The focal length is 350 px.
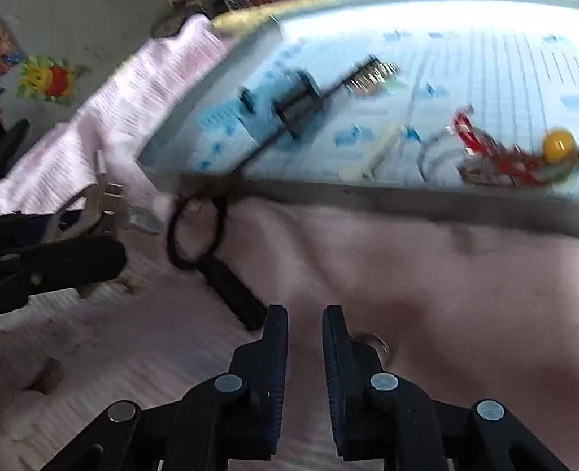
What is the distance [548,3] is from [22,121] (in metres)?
1.745

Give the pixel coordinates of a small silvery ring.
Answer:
(377, 343)

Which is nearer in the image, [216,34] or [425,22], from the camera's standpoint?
[425,22]

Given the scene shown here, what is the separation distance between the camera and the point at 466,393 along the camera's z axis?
98 mm

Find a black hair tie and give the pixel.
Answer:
(196, 230)

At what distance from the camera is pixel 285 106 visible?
0.200 m

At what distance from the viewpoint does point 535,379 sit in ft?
0.289

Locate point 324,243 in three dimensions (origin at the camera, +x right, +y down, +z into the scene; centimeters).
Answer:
(1.6, 0.4, 16.3)

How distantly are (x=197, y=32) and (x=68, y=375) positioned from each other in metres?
0.365

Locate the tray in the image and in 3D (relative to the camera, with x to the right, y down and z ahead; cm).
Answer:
[479, 202], at (7.5, -1.3, 12.2)

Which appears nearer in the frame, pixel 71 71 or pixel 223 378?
pixel 223 378

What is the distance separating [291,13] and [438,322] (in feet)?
1.158

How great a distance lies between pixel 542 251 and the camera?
0.111 metres

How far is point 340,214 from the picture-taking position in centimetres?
16.9

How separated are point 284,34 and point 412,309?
1.126 feet

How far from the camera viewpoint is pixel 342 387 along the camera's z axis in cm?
8.1

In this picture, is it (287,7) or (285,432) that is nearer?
(285,432)

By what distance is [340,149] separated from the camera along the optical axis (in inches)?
8.02

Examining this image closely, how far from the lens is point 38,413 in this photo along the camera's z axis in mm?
116

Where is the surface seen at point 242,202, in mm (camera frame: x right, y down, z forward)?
(-26, -18, 194)
